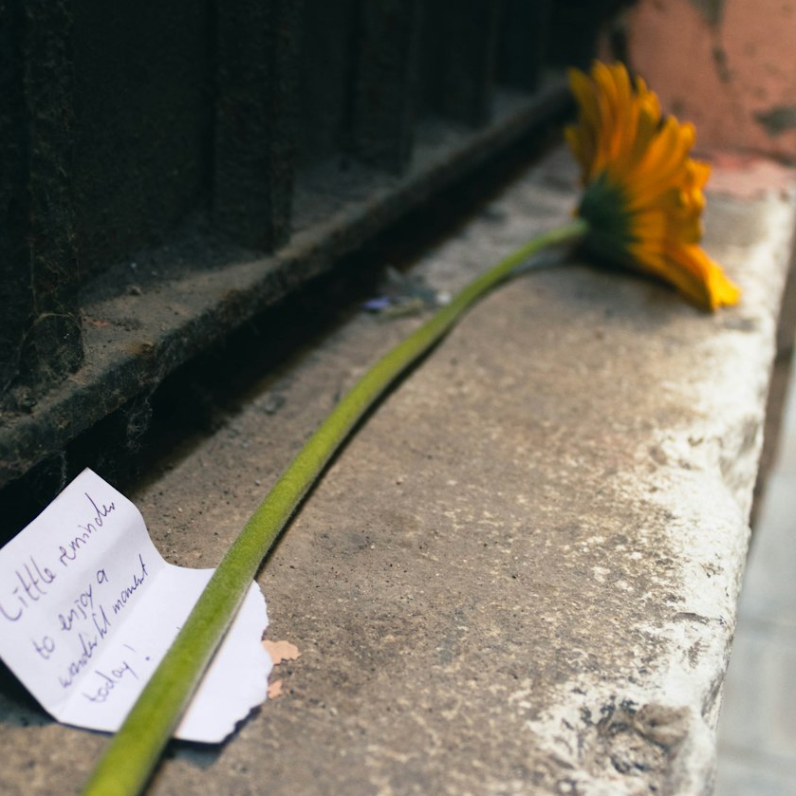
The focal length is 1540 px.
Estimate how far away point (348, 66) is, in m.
0.491
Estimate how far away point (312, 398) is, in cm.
40.9
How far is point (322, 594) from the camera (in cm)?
32.8
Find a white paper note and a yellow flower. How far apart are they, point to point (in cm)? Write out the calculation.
White paper note: pixel (106, 616), depth ≈ 31.1 cm
Yellow flower: pixel (642, 186), depth ≈ 49.4 cm
Offset across the image ≈ 17.8 cm
Depth offset = 49.4 - 31.1 = 18.3 cm
Straight-line distance = √(offset across the image² + depth offset²) = √(17.8² + 18.3²) = 25.5 cm
